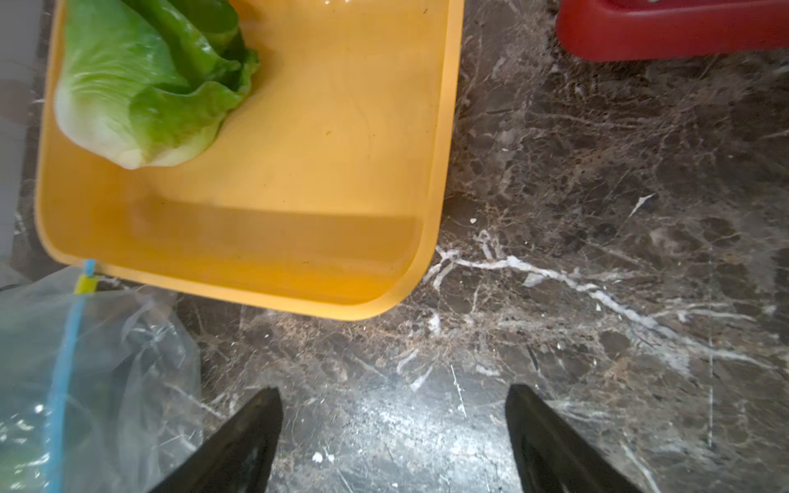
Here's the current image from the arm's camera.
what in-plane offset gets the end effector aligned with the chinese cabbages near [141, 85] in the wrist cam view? left 175 millimeters; up 95 millimeters
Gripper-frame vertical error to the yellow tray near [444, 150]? up 66 millimeters
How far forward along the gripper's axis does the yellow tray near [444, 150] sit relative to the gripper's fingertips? 80 millimeters
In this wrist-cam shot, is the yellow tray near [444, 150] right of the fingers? yes
